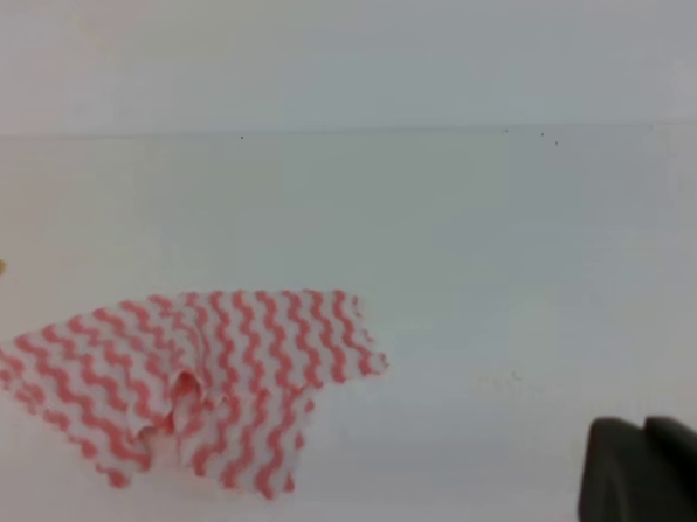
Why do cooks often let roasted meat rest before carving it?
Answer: Resting helps the meat hold on to its juices when it is cut.
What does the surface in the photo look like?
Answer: It is a plain, smooth, pale surface that looks white or light grey.
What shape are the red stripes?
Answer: Wavy
What distance is the slightly rumpled rag seen at (195, 376) from the camera at? A rough figure will do. Write numbers in words.
Answer: thirty-four centimetres
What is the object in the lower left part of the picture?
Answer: A crumpled patterned cloth
What is the distance between the camera and point (448, 329)? A rough figure will do. Write numbers in words.
Answer: thirty-nine centimetres
